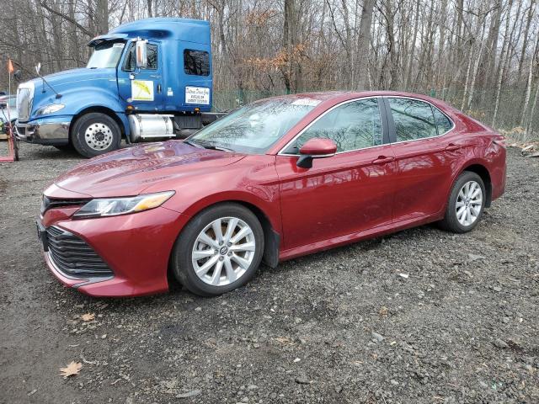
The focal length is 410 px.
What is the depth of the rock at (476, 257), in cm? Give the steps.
Endpoints: (468, 257), (484, 257)
True size ~ 15.2 cm
Apparent size = 484 - 468 = 16 px
Depth = focal length * true size / apparent size = 410 * 15.2 / 16 = 389.5 cm
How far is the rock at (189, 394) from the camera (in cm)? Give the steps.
Endpoints: (175, 396), (200, 392)
True size ~ 13.2 cm
Apparent size = sqrt((200 - 175)**2 + (396 - 392)**2) = 25 px
Depth = focal length * true size / apparent size = 410 * 13.2 / 25 = 216.5 cm
